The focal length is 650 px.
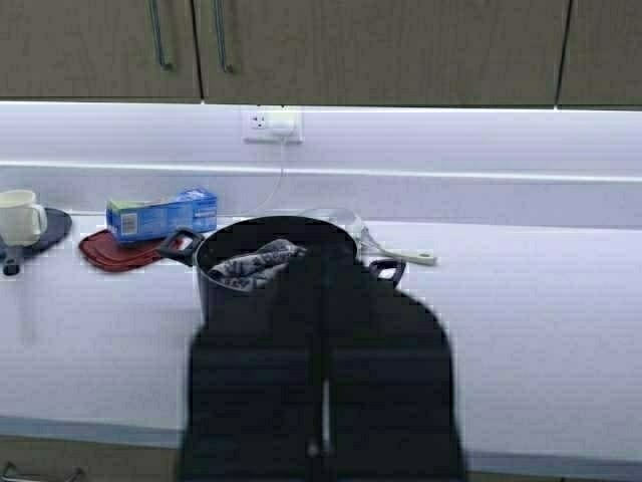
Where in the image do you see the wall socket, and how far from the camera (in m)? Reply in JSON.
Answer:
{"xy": [272, 123], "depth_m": 1.111}

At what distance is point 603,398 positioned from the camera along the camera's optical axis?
750 mm

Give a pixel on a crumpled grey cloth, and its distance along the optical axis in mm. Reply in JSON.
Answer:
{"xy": [256, 263], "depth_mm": 881}

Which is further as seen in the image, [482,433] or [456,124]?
[456,124]

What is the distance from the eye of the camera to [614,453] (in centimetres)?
67.7

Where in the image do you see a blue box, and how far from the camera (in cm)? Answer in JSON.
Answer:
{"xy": [162, 215], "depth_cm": 108.2}

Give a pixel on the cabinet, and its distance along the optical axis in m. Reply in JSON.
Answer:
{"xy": [302, 45], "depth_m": 0.742}

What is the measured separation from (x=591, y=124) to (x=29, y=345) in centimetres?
91.5

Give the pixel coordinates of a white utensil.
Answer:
[406,256]

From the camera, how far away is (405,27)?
0.721 m

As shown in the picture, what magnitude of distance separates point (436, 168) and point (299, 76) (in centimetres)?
43.3

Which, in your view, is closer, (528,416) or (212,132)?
(528,416)

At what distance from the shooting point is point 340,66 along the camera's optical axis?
74.5cm

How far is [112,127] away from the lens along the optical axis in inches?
45.21

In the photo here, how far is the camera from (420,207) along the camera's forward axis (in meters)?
1.154

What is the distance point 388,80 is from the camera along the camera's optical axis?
0.747 m

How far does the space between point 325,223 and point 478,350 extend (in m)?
0.288

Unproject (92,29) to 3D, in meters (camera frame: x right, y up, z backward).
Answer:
(-0.303, 0.230, -0.764)

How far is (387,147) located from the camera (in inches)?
44.05

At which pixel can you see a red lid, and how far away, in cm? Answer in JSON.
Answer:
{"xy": [116, 252], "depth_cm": 105.4}

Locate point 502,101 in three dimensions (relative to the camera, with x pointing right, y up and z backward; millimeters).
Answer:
(177, 141, -749)

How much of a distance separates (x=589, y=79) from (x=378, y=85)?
0.241 meters
